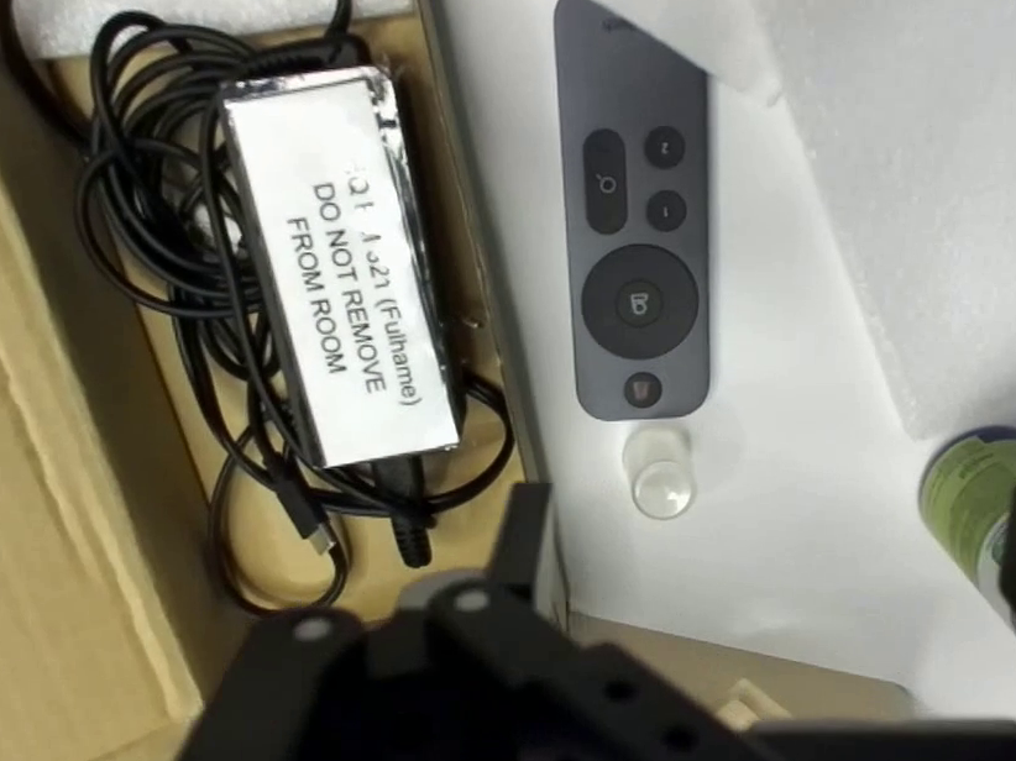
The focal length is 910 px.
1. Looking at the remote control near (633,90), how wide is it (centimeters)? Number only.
4.5
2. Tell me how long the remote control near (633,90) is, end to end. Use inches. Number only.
5.0
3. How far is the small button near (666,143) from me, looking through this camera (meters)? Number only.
0.285
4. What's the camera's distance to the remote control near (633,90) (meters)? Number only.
0.279
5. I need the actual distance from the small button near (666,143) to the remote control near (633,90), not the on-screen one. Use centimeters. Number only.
1.9
